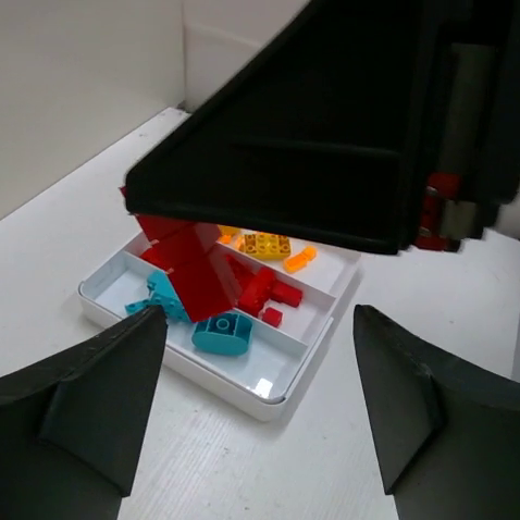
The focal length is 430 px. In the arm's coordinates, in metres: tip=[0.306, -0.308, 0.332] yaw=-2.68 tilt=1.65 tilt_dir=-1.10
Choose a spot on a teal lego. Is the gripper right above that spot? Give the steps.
Teal lego: pixel (222, 334)
Where the gripper would land: (256, 313)
Error right in the picture ≈ -0.024 m
Error up in the picture ≈ 0.168 m, ignoring height (the point only appears below the landing spot because of the viewpoint)
Picture right, in the arm's axes = (cos(yaw), sin(yaw)) = (cos(-2.68), sin(-2.68)) = (-0.895, -0.445)
Picture up, in the arm's axes = (-sin(yaw), cos(yaw)) = (0.445, -0.895)
Move = error right × picture right + error up × picture up = -0.024 × (-0.895, -0.445) + 0.168 × (0.445, -0.895) = (0.096, -0.140) m
New position = tip + move = (0.306, -0.308) + (0.096, -0.140) = (0.402, -0.448) m
Distance to move = √(0.096² + (-0.140)²) = 0.170 m
Lined up (within 0.02 m)? 0.170 ≥ 0.02, so no
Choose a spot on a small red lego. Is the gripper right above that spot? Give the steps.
Small red lego: pixel (271, 316)
Where the gripper would land: (256, 313)
Error right in the picture ≈ 0.031 m
Error up in the picture ≈ 0.218 m
Picture right, in the arm's axes = (cos(yaw), sin(yaw)) = (cos(-2.68), sin(-2.68)) = (-0.895, -0.445)
Picture up, in the arm's axes = (-sin(yaw), cos(yaw)) = (0.445, -0.895)
Move = error right × picture right + error up × picture up = 0.031 × (-0.895, -0.445) + 0.218 × (0.445, -0.895) = (0.069, -0.209) m
New position = tip + move = (0.306, -0.308) + (0.069, -0.209) = (0.375, -0.517) m
Distance to move = √(0.069² + (-0.209)²) = 0.220 m
Lined up (within 0.02 m)? 0.220 ≥ 0.02, so no
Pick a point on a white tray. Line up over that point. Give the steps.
White tray: pixel (259, 381)
Where the gripper would land: (256, 313)
Error right in the picture ≈ 0.020 m
Error up in the picture ≈ 0.140 m, ignoring height (the point only appears below the landing spot because of the viewpoint)
Picture right, in the arm's axes = (cos(yaw), sin(yaw)) = (cos(-2.68), sin(-2.68)) = (-0.895, -0.445)
Picture up, in the arm's axes = (-sin(yaw), cos(yaw)) = (0.445, -0.895)
Move = error right × picture right + error up × picture up = 0.020 × (-0.895, -0.445) + 0.140 × (0.445, -0.895) = (0.044, -0.134) m
New position = tip + move = (0.306, -0.308) + (0.044, -0.134) = (0.350, -0.442) m
Distance to move = √(0.044² + (-0.134)²) = 0.141 m
Lined up already (within 0.02 m)? 0.141 ≥ 0.02, so no
